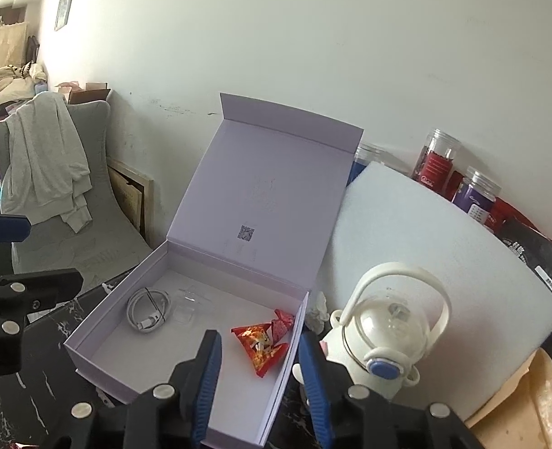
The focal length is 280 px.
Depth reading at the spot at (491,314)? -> 21.5 centimeters
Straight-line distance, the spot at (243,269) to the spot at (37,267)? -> 71.2 centimeters
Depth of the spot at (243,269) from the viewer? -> 38.3 centimeters
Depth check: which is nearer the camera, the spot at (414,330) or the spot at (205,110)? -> The spot at (414,330)
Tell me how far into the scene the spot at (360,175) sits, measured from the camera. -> 40.8 centimeters
